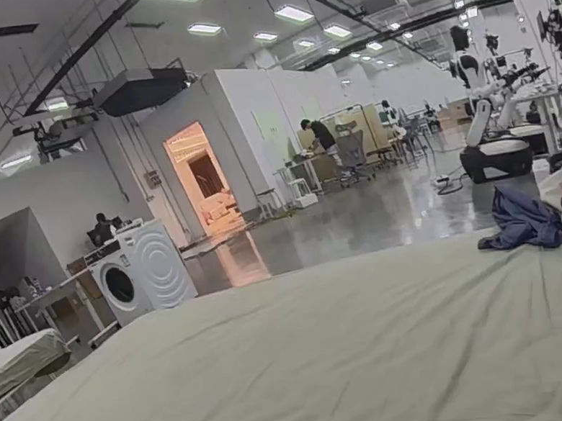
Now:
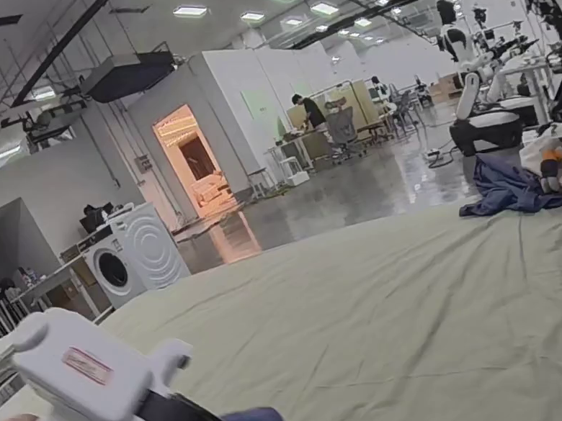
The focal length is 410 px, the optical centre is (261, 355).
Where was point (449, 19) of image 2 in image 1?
[462, 45]
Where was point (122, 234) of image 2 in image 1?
[130, 249]
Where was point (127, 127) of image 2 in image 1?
[138, 142]
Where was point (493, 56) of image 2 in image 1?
[505, 83]
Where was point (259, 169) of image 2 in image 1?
[268, 189]
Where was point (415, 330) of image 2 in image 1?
[439, 370]
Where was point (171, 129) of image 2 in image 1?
[182, 145]
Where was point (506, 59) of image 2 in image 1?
[517, 87]
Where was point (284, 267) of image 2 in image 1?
[299, 294]
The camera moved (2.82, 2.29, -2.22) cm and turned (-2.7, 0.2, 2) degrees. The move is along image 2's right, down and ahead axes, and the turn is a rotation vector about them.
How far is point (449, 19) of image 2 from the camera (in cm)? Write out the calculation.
Match in image 1: (462, 45)
Lens distortion: too large to triangulate
Depth ≈ 273.2 cm
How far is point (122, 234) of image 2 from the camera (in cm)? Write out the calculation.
Match in image 1: (130, 249)
Lens distortion: too large to triangulate
Depth ≈ 320.4 cm
